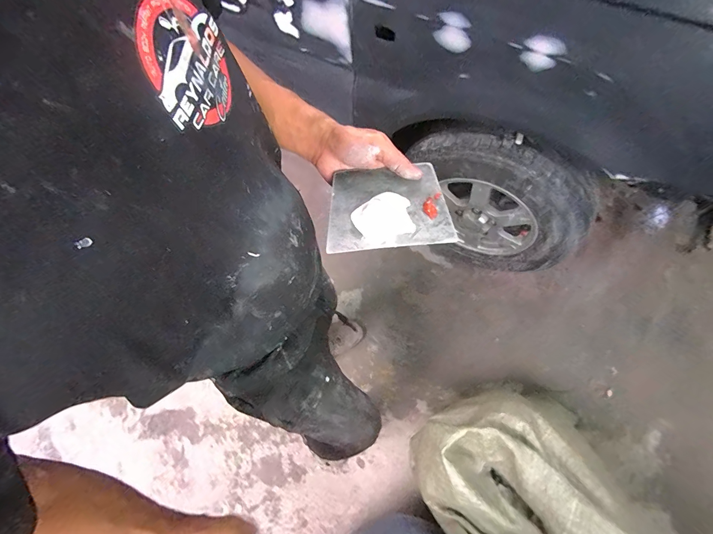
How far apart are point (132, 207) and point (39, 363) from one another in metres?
0.094

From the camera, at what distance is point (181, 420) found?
1212mm

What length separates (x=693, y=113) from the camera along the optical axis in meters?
0.555

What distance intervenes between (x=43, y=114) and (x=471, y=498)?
2.635 feet

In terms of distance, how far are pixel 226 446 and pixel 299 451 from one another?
0.270 meters

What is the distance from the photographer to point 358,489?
3.549 ft

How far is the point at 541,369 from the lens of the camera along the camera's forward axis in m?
1.203

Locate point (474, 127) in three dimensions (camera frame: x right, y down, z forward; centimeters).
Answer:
(30.1, -35.5, 81.9)

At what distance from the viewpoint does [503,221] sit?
1046mm

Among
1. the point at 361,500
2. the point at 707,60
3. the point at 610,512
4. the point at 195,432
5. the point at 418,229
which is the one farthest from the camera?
the point at 195,432

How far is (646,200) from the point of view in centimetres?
141.2

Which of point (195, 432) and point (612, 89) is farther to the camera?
point (195, 432)

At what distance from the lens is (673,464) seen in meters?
1.071

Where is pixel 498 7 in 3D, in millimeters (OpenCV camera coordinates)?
(250, -459, 569)

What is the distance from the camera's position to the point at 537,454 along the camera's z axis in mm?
658

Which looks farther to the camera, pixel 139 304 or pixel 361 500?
pixel 361 500

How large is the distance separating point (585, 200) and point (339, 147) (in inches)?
32.17

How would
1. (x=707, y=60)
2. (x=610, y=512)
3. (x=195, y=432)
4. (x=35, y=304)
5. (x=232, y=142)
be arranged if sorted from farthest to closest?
(x=195, y=432) > (x=610, y=512) > (x=707, y=60) > (x=232, y=142) > (x=35, y=304)

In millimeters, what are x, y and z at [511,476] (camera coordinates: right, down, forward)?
(327, 442, 680)

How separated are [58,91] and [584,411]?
4.743 ft

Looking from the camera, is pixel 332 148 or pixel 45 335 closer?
pixel 45 335

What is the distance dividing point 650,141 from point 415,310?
916 millimetres

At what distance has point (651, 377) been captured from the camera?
117.3 centimetres
